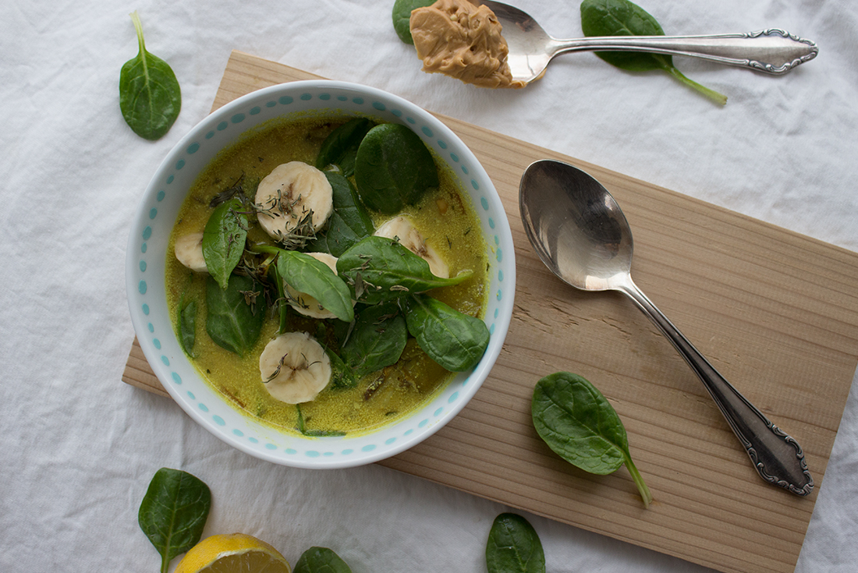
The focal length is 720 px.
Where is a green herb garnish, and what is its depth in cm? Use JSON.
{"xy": [388, 272], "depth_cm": 28.3}
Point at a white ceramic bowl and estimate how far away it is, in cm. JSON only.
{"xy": [156, 256], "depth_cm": 30.2}
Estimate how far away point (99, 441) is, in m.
0.36
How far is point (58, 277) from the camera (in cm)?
36.2
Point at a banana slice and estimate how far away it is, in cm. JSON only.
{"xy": [293, 199], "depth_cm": 31.1}
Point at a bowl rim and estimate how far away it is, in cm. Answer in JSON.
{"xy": [472, 375], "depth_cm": 29.3}
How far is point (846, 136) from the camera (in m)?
0.38
